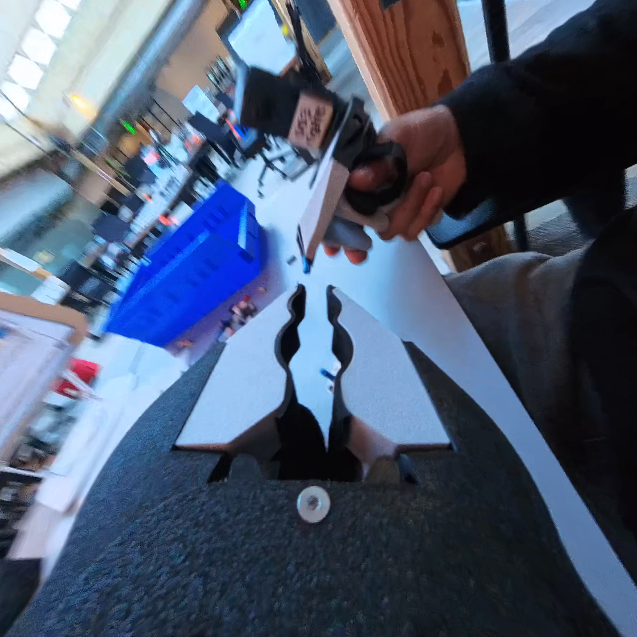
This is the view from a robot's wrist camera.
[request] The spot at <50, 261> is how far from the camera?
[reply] 489 cm
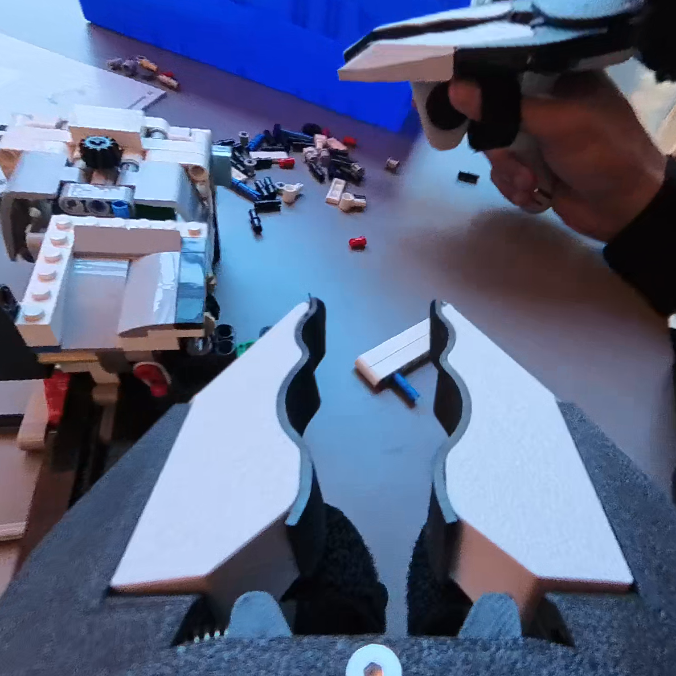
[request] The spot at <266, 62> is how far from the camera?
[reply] 37 cm
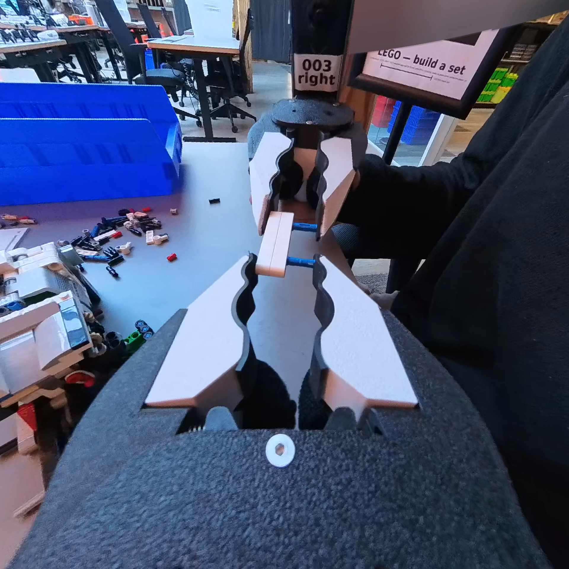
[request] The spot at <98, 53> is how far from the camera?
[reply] 409 cm
